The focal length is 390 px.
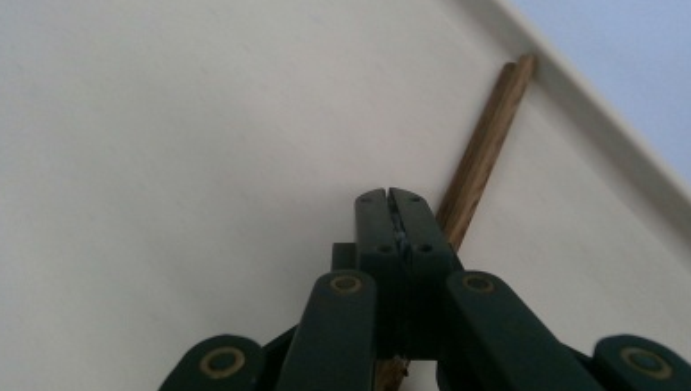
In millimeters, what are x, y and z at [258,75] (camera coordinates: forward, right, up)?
(121, -27, 37)

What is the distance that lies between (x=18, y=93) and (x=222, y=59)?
0.07 m

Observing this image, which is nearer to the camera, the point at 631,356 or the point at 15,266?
the point at 631,356

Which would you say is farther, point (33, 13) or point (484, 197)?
point (33, 13)

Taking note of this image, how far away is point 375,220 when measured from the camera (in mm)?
87

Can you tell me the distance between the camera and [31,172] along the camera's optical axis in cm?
12.7

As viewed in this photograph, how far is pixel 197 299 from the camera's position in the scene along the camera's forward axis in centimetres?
11.7

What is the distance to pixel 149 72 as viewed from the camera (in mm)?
125

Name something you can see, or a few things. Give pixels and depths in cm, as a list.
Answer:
- chopsticks [490,136]: 11.1 cm

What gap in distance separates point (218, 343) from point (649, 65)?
0.14 metres

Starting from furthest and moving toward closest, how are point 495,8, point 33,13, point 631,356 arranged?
point 33,13, point 495,8, point 631,356

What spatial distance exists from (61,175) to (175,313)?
0.191ft

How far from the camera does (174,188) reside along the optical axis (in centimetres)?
12.1

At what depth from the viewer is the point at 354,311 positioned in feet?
0.21

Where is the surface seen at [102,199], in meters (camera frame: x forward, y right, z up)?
(0.123, -0.076, -0.001)

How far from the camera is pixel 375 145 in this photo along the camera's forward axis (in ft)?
0.38

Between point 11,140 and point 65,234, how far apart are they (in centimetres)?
3.7

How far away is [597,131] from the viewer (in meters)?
0.11
